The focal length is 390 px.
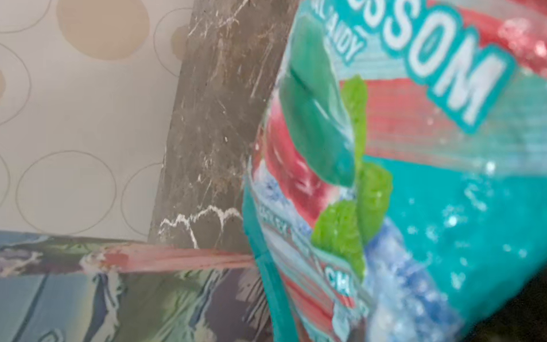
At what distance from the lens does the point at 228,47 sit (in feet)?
1.14

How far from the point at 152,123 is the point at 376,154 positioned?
0.59 m

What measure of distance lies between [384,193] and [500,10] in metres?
0.04

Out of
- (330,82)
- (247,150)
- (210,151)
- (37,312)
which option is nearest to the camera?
(330,82)

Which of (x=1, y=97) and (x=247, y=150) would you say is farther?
(x=1, y=97)

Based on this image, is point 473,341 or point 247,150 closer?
point 473,341

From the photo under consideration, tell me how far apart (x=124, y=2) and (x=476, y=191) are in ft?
2.08

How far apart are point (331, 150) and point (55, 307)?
87 mm

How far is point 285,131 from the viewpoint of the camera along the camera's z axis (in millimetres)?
112

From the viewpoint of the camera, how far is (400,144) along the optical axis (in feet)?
0.24

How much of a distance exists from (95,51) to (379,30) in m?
0.59

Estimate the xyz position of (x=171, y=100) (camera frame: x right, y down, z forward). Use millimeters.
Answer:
(-144, -103, 638)

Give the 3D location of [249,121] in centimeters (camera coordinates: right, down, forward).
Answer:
(-1.3, -3.1, 26.2)

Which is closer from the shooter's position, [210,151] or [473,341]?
[473,341]

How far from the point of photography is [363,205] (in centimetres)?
8.2

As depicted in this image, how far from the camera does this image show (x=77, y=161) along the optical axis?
607mm

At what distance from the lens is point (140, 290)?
137 millimetres

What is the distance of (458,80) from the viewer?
6.3 centimetres

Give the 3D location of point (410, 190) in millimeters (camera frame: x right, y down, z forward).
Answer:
(27, 4, 72)

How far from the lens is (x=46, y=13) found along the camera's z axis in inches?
22.64

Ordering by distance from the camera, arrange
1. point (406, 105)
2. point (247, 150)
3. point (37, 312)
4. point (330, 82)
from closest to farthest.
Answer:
point (406, 105)
point (330, 82)
point (37, 312)
point (247, 150)

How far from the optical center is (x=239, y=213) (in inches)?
10.06
